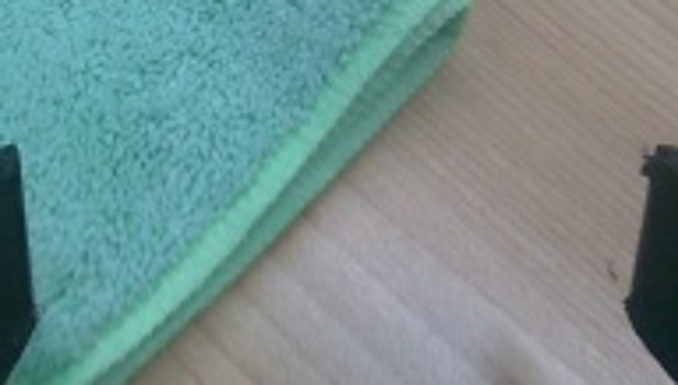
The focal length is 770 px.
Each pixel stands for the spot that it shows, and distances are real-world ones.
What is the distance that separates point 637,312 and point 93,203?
0.290ft

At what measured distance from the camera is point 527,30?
170mm

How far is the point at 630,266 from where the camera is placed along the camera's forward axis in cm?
14.8

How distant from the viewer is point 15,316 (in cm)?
8.2

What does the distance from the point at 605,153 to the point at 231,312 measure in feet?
0.262

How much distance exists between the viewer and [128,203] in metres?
0.134

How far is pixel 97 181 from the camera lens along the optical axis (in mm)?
135

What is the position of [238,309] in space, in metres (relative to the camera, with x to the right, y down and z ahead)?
(-0.019, 0.021, 0.142)

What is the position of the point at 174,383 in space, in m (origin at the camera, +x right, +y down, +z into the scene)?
(-0.029, 0.034, 0.136)

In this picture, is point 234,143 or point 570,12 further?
point 570,12

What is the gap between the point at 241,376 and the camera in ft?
0.450

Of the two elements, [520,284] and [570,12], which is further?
[570,12]

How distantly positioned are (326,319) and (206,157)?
3.7cm

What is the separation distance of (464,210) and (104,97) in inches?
2.85

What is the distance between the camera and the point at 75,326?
124 mm

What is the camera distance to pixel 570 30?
0.559 feet

